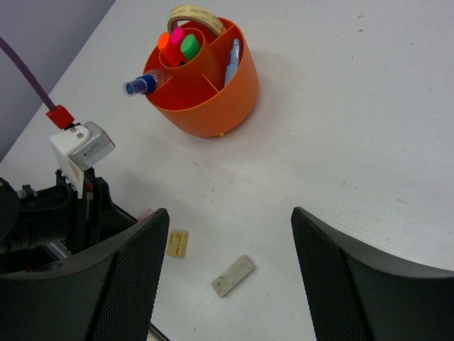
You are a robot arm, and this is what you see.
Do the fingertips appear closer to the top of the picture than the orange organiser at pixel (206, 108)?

No.

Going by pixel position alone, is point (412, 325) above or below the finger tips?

Point (412, 325) appears below the finger tips in the image.

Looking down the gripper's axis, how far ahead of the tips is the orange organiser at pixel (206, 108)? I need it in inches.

7.6 inches more.

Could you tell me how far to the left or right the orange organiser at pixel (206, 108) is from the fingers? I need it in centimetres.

Probably 3.1 centimetres to the left.

